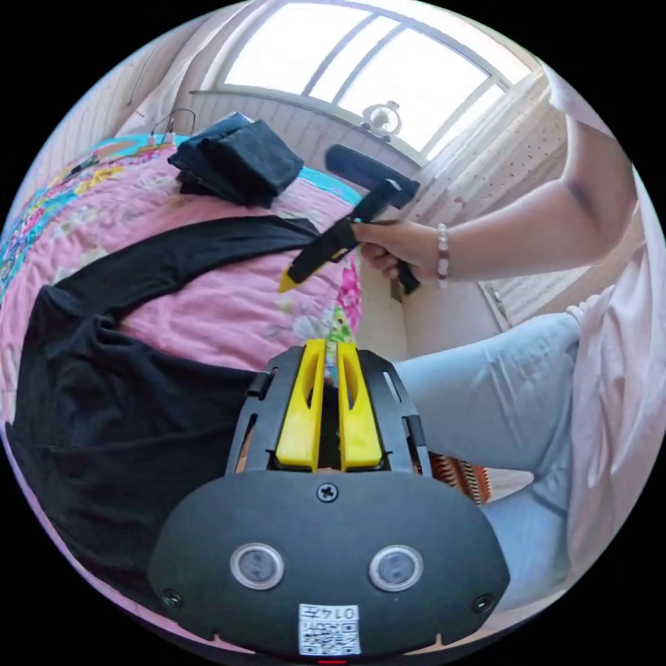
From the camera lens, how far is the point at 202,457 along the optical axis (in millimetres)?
211

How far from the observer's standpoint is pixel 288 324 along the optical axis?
404mm

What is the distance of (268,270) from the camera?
1.460 ft

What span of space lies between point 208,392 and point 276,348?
14.9cm

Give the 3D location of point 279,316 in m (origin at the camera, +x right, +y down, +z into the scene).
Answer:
(-0.120, -0.048, 0.401)

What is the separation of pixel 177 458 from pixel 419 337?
1995 millimetres

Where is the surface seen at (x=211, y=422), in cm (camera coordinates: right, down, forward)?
(-18.9, 12.7, 24.7)

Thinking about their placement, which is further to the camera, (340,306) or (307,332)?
(340,306)

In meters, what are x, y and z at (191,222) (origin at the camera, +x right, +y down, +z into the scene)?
(-0.404, -0.329, 0.398)

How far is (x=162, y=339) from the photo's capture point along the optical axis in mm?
261

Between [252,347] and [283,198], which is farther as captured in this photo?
[283,198]

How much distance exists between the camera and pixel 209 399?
0.259 meters

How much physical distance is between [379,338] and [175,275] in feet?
5.632

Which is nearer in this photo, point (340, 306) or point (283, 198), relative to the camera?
point (340, 306)

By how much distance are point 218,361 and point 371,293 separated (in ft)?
6.458

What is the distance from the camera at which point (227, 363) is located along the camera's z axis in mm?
307

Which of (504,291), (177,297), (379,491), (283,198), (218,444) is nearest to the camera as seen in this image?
(379,491)

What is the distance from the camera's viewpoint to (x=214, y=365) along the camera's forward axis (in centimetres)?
29.4

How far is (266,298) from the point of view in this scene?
405mm

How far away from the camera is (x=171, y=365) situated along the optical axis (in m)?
0.243

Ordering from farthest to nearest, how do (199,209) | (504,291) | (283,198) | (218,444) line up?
(504,291) > (283,198) > (199,209) > (218,444)

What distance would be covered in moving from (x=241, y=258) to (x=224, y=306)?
0.148 metres

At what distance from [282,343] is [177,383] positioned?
8.02 inches
